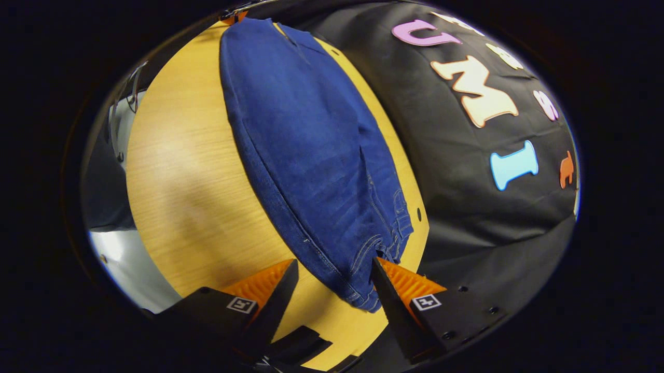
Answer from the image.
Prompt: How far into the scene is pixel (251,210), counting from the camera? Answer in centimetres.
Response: It's about 12.6 cm away.

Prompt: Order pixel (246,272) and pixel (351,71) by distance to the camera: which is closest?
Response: Closer: pixel (246,272)

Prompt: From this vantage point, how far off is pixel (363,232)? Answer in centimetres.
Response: 21.9 cm from the camera.

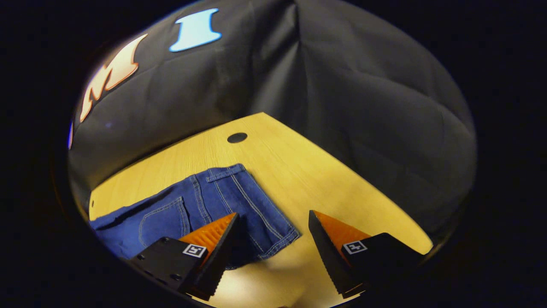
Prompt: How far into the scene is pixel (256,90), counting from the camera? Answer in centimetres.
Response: It's about 42.4 cm away.

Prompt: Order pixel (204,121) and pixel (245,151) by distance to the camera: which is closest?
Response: Closer: pixel (245,151)

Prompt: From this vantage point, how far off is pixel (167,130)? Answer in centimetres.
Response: 31.1 cm from the camera.

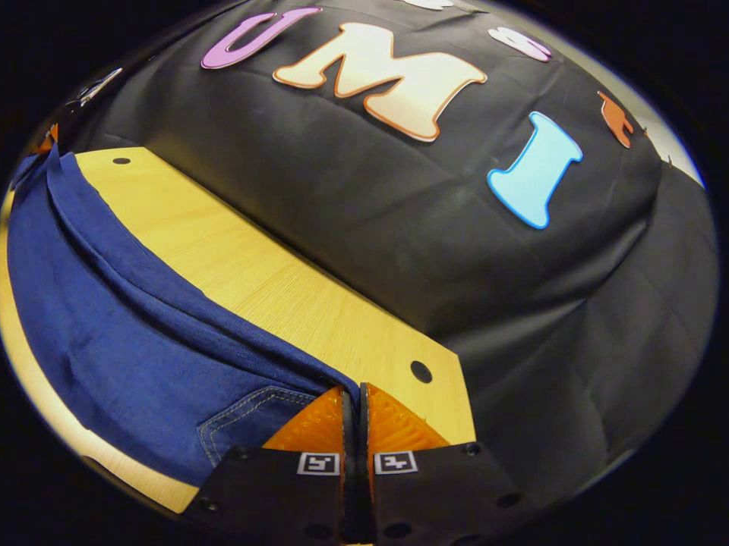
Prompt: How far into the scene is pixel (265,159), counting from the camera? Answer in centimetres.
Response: It's about 35.9 cm away.

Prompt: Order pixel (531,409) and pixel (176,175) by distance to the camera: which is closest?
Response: Closer: pixel (176,175)

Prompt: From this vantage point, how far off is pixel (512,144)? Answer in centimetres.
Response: 31.3 cm from the camera.

